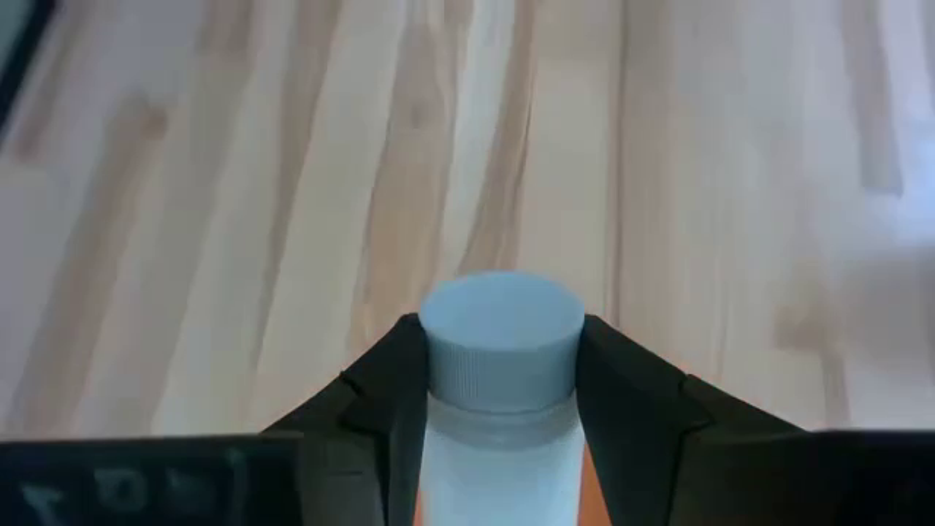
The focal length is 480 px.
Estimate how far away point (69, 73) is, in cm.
29.9
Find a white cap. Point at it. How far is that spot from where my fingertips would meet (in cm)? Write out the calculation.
Where the fingertips would meet: pixel (508, 344), depth ~ 10.9 cm
White cap: pixel (501, 319), depth ~ 9.8 cm
Ahead = object depth - fingertip depth = 9.8 - 10.9 = -1.1 cm
Right of the fingertips ~ -0.2 cm
Down from the fingertips ~ -0.7 cm
Total distance = sqrt(ahead**2 + right**2 + down**2) = sqrt((-1.1)**2 + (-0.2)**2 + (-0.7)**2) = 1.3 cm
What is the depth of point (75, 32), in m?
0.31
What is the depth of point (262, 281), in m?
0.26
